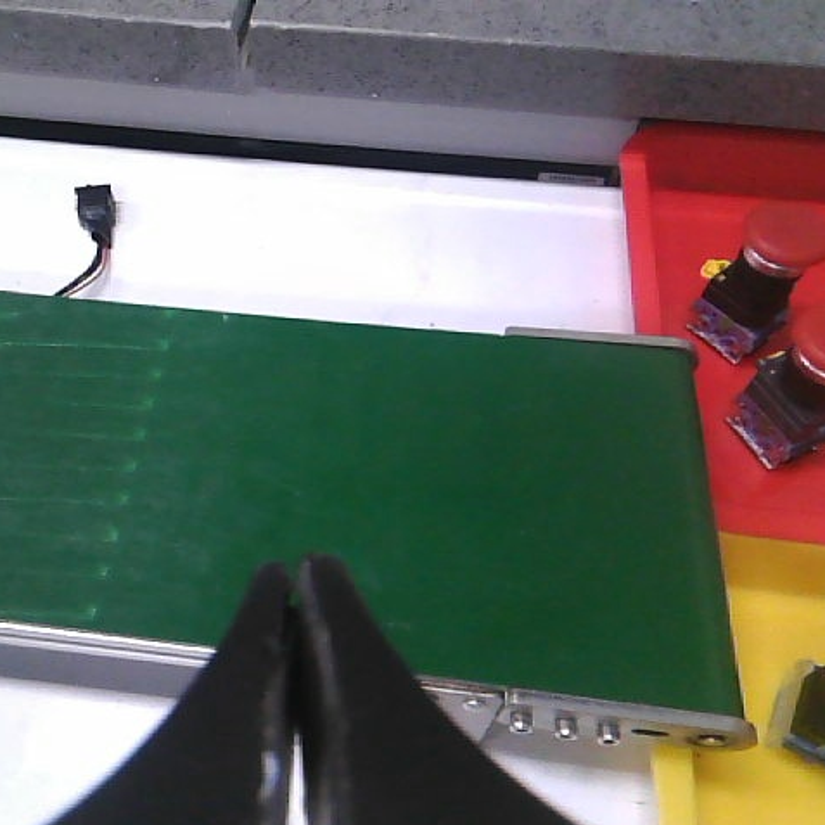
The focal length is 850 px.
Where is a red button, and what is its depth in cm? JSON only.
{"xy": [789, 234], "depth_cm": 37.5}
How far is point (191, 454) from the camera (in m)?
0.336
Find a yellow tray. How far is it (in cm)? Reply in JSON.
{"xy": [789, 587], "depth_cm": 36.1}
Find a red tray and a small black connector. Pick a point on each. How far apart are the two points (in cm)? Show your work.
Red tray: at (692, 177), depth ≈ 48.7 cm
Small black connector: at (97, 215), depth ≈ 48.8 cm
Offset across the image ≈ 33.9 cm
Depth offset = 48.8 - 48.7 = 0.1 cm
Distance = sqrt(offset across the image^2 + depth offset^2) = sqrt(33.9^2 + 0.1^2) = 33.9 cm
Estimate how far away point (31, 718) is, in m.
0.347
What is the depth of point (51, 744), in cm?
34.1
